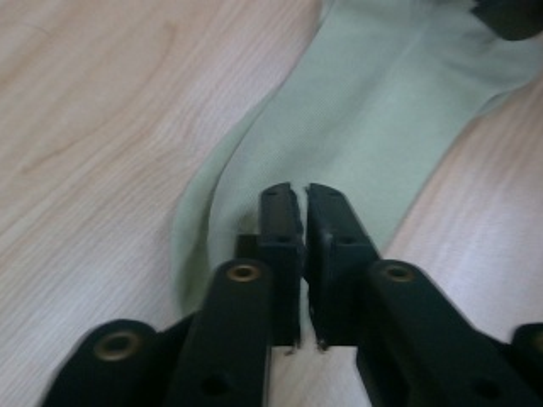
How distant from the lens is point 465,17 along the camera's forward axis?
17.1 centimetres

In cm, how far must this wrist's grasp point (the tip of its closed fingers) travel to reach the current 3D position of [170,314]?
6.1

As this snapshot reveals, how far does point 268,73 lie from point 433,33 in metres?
0.080

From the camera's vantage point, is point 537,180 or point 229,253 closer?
point 229,253

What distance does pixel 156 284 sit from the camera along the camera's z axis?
14.3 centimetres

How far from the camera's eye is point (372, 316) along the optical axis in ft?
0.233

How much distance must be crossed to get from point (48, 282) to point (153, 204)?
5.1cm

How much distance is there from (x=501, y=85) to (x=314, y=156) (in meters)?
0.095

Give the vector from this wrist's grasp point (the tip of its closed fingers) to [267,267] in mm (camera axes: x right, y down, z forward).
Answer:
(-8, 6, -37)

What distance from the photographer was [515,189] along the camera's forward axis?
158 millimetres

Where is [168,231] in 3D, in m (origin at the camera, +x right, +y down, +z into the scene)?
(-0.042, 0.012, 0.150)

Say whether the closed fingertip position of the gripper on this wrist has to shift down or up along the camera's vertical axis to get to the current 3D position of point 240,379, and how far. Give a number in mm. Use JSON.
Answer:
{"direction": "down", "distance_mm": 16}

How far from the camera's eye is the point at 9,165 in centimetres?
16.1

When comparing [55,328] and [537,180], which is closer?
[55,328]

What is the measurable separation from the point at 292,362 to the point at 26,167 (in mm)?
141

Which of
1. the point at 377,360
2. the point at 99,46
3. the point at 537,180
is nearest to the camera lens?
the point at 377,360

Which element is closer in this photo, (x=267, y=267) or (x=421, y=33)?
(x=267, y=267)

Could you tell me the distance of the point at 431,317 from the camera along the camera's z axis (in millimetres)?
61

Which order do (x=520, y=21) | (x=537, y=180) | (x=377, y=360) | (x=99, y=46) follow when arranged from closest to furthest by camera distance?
(x=377, y=360)
(x=520, y=21)
(x=537, y=180)
(x=99, y=46)

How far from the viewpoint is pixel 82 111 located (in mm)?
170

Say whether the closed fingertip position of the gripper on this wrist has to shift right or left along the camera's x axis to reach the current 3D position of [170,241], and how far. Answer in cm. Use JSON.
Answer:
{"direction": "left", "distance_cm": 4.8}

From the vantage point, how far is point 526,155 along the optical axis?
0.536 ft

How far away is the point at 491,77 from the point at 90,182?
0.186 m

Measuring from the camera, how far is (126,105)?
0.171 metres

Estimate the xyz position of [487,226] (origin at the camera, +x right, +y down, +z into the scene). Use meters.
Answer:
(0.089, 0.009, 0.152)

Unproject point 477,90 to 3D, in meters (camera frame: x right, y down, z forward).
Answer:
(0.094, -0.051, 0.169)
